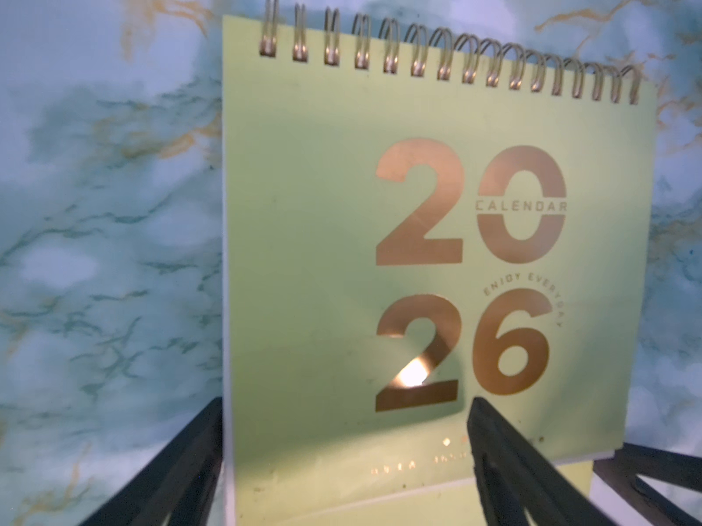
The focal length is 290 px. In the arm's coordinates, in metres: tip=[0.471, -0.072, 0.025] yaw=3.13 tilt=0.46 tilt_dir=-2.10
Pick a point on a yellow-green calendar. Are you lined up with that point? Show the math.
Yellow-green calendar: at (439, 167)
Going straight down, the gripper lands at: (340, 405)
Offset right in the picture ≈ 0.030 m
Offset up in the picture ≈ 0.074 m
Picture right, in the arm's axes = (cos(yaw), sin(yaw)) = (cos(3.13), sin(3.13)) = (-1.000, 0.012)
Picture up, in the arm's axes = (-sin(yaw), cos(yaw)) = (-0.012, -1.000)
Move = offset right × picture right + offset up × picture up = 0.030 × (-1.000, 0.012) + 0.074 × (-0.012, -1.000) = (-0.031, -0.074) m
Goal = tip + move = (0.471, -0.072) + (-0.031, -0.074) = (0.440, -0.146) m
Distance to move = √((-0.031)² + (-0.074)²) = 0.080 m
Lined up (within 0.02 m)? 0.080 ≥ 0.02, so no
